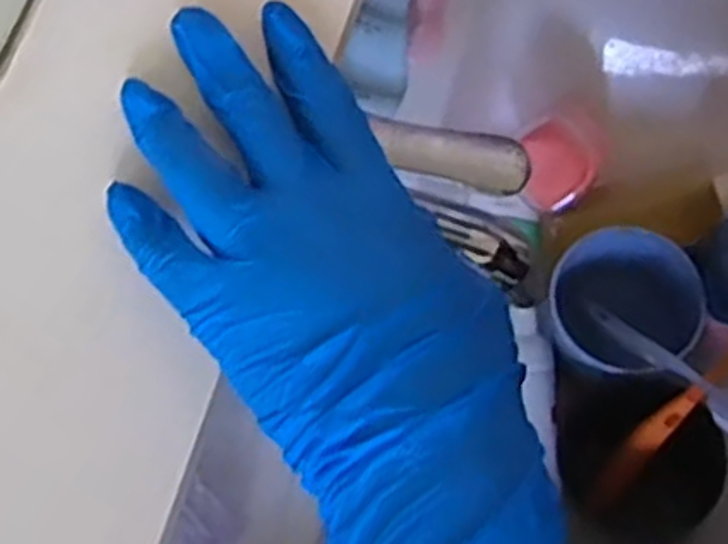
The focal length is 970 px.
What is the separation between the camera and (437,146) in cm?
35.9

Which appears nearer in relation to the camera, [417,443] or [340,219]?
[417,443]

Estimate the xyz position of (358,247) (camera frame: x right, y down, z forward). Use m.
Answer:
(-0.001, -0.006, 0.246)

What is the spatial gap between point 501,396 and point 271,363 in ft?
0.185

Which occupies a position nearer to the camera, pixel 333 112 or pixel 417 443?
pixel 417 443

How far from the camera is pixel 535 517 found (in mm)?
219

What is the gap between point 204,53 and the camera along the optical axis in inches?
11.45

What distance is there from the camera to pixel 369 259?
0.245 metres

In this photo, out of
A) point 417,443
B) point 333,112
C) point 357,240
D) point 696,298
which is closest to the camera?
point 417,443

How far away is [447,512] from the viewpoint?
0.704 ft

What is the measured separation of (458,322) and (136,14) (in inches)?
5.99

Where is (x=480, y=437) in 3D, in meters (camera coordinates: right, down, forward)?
(0.027, 0.038, 0.226)

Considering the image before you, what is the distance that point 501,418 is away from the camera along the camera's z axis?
0.762 ft

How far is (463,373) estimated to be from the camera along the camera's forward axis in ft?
0.774

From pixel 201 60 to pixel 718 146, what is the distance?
16.59 inches

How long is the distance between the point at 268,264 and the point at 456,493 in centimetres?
7.4

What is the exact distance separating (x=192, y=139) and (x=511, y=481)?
5.12 inches

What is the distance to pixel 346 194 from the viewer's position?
0.258m

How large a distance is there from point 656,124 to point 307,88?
0.398m

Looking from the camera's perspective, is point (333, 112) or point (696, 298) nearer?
point (333, 112)

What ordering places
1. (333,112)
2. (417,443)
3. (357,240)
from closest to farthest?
(417,443) < (357,240) < (333,112)

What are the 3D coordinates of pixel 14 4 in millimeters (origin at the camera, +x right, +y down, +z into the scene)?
(-114, -88, 317)

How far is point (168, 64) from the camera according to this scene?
0.303m
